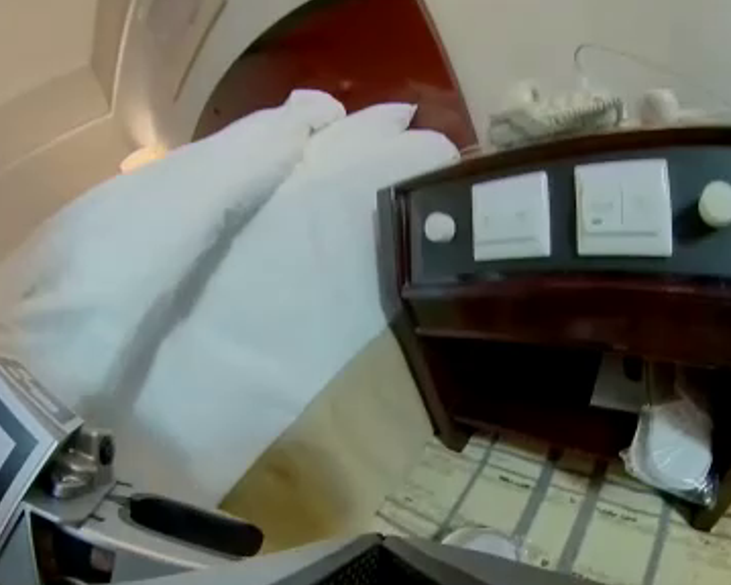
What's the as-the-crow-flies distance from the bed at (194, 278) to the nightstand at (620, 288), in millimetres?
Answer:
~416 millimetres
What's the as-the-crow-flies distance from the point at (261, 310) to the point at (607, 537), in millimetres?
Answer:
~590 millimetres
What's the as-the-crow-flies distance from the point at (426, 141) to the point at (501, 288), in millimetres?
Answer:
~472 millimetres
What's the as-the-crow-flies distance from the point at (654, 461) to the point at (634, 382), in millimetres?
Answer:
~192 millimetres
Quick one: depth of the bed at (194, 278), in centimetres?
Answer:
~30.3 centimetres
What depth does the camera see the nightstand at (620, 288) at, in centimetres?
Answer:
~24.5 centimetres
